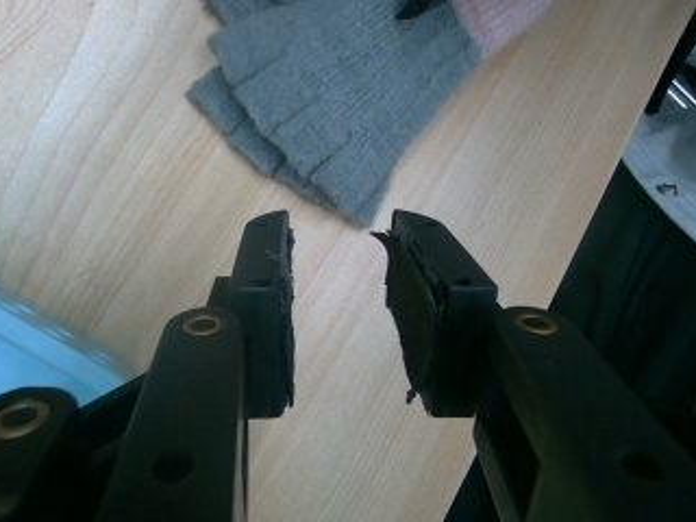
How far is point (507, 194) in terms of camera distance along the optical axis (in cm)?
24.5

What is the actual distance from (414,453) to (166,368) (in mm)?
176

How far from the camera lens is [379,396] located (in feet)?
0.698

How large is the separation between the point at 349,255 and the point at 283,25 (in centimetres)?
10.7

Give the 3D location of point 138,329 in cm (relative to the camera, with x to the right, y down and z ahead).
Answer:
(-8.3, 2.7, 18.1)

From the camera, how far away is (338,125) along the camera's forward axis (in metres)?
0.212

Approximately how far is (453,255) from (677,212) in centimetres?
25.2

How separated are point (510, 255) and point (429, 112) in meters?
0.081

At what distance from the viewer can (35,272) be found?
0.170 meters

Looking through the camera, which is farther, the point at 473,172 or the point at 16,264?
the point at 473,172

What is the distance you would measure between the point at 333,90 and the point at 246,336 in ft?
0.525

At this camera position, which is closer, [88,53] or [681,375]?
[88,53]

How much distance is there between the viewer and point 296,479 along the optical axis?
0.197m

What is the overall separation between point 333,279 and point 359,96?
8.5cm

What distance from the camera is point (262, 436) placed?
194 millimetres

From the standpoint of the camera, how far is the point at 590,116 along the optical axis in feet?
0.877

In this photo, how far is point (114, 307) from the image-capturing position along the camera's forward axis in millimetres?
178

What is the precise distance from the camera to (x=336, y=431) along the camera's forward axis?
0.672 feet

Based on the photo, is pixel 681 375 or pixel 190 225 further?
pixel 681 375

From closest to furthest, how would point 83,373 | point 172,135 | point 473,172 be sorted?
point 83,373 → point 172,135 → point 473,172

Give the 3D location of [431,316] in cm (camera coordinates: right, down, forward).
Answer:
(1.4, 1.0, 8.4)

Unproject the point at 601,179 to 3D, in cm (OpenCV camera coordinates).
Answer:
(13.6, -4.4, 26.5)

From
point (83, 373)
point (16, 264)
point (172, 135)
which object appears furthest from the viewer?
point (172, 135)
